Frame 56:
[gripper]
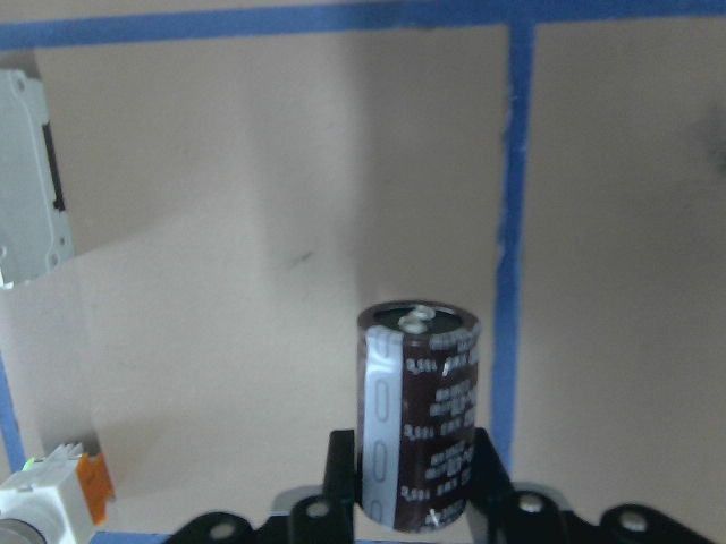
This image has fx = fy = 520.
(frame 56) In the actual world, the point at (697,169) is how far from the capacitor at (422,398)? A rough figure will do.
15 cm
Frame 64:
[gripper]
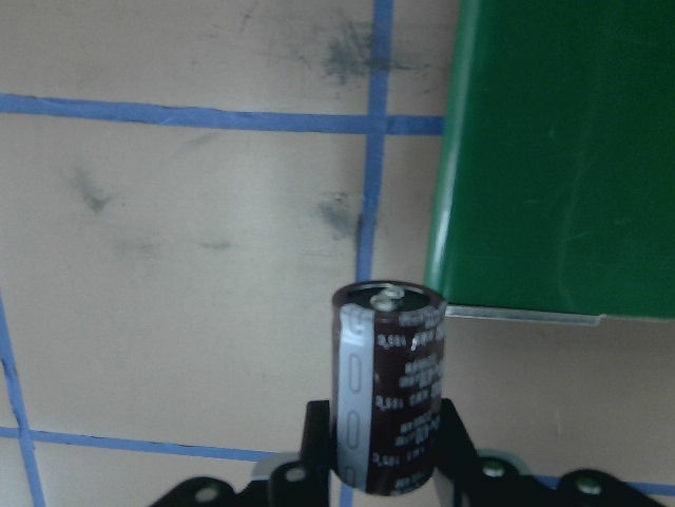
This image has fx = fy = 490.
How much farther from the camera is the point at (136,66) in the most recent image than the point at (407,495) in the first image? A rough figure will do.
14 cm
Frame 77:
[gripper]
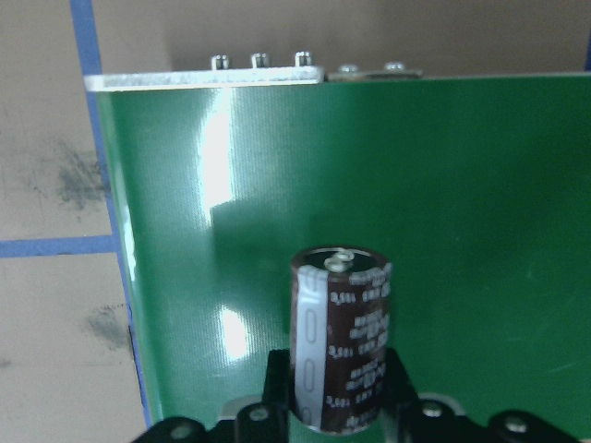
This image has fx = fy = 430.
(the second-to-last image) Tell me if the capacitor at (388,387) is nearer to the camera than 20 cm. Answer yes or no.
yes
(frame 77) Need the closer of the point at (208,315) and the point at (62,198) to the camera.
the point at (208,315)
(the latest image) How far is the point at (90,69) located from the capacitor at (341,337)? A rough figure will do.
18 cm
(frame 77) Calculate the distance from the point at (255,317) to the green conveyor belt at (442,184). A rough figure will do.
9 cm
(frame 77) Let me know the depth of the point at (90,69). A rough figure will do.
21 cm
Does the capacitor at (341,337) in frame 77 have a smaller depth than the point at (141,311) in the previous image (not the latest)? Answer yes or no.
yes
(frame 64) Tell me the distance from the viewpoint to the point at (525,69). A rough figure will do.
19 cm
